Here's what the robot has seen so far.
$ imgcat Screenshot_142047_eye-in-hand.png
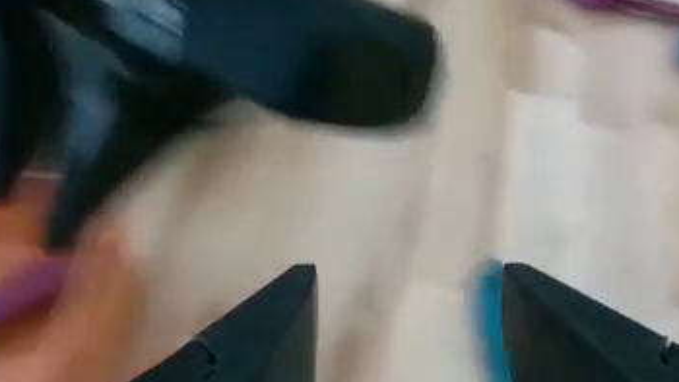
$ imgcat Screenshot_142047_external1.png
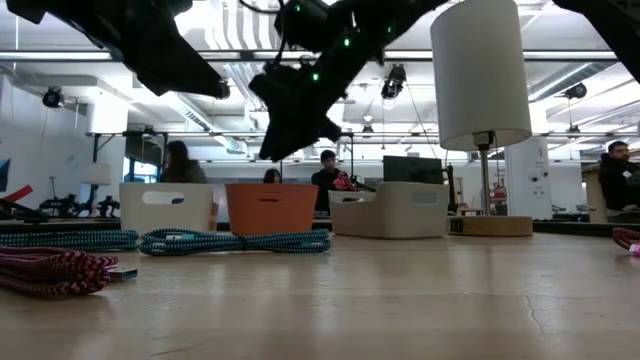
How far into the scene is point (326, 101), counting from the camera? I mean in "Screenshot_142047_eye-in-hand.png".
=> Around 12.0 centimetres
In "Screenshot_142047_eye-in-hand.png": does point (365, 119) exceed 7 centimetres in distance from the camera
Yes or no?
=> Yes
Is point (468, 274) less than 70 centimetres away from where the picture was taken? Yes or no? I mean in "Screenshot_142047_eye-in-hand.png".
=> Yes
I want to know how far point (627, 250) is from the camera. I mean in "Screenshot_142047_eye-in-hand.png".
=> Around 32.2 centimetres
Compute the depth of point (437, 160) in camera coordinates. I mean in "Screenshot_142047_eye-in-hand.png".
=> Around 36.6 centimetres
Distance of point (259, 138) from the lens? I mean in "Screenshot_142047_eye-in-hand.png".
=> Around 38.0 centimetres
